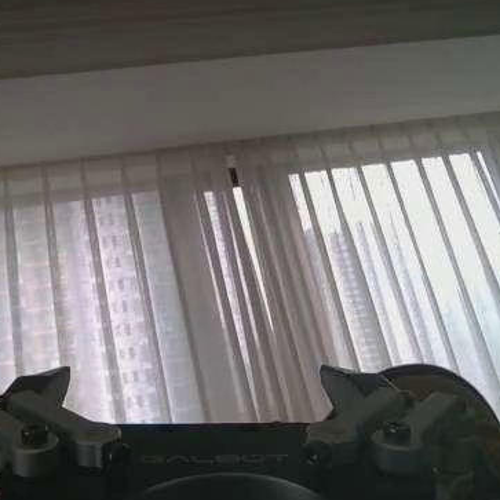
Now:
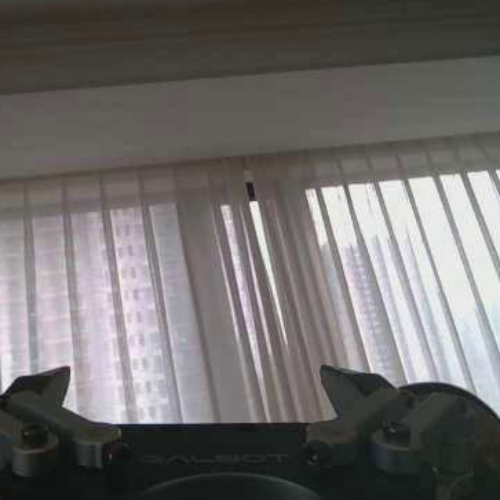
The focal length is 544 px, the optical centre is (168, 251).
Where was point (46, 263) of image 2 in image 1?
[28, 255]
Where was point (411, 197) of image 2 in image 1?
[393, 181]
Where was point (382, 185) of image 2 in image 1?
[364, 169]
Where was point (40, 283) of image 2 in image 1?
[23, 274]
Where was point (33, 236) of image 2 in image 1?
[15, 227]
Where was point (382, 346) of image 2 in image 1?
[367, 329]
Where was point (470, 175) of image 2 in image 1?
[451, 157]
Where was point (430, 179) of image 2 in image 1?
[412, 162]
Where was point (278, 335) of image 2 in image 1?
[264, 322]
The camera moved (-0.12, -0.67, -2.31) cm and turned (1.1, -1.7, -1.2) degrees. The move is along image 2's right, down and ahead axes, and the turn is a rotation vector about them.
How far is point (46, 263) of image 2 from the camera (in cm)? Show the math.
In image 1: (28, 255)
Lens distortion: small
Without the rotation = (28, 255) rotated by (-1.1, 1.7, 1.2) degrees = (45, 263)
Disparity in x = 45 − 46 = -1 px, too small to triangulate
Depth ≈ 260.3 cm
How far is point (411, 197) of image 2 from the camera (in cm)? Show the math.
In image 1: (393, 181)
Lens distortion: small
Without the rotation = (393, 181) rotated by (-1.1, 1.7, 1.2) degrees = (413, 196)
Disparity in x = 413 − 411 = 2 px, too small to triangulate
Depth ≈ 291.1 cm
